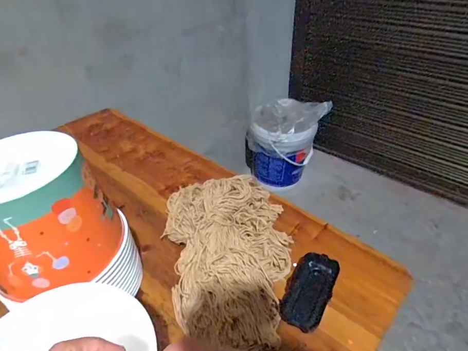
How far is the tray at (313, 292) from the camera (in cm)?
43.3
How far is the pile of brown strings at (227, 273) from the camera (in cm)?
48.4
